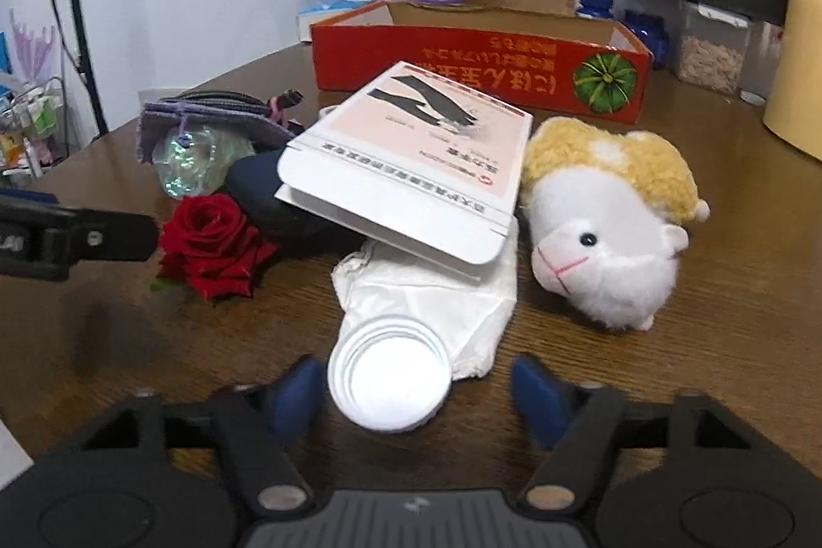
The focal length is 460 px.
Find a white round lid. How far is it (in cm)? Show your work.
Location: (391, 368)
Opposite edges: (389, 315), (389, 432)
Apparent span = 432 - 315 = 117 px
Real span ≈ 3.7 cm
Depth = focal length × real span / apparent span = 460 × 3.7 / 117 = 14.5 cm
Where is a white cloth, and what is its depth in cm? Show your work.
Location: (380, 279)
Opposite edges: (343, 319), (516, 296)
Apparent span = √((516 - 343)² + (319 - 296)²) = 175 px
Real span ≈ 7.2 cm
Depth = focal length × real span / apparent span = 460 × 7.2 / 175 = 18.9 cm
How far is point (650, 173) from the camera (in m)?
0.202
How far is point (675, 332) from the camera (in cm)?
18.1
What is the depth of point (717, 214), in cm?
26.0
